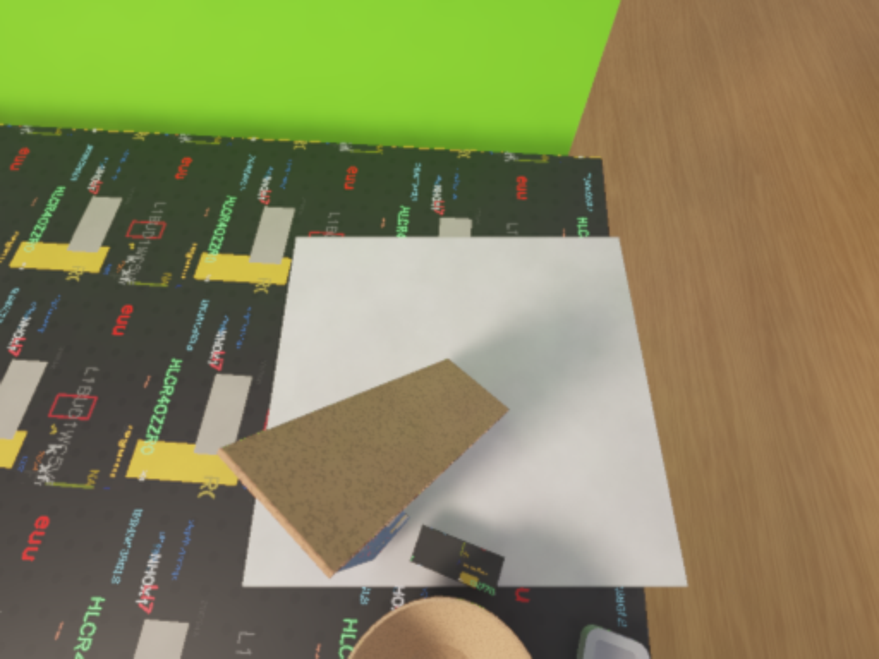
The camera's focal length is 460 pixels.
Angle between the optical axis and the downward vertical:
24 deg
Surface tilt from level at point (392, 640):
49 deg
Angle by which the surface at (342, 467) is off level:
51 deg
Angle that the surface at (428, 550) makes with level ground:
0 deg
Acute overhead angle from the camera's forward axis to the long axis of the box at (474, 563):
70 deg
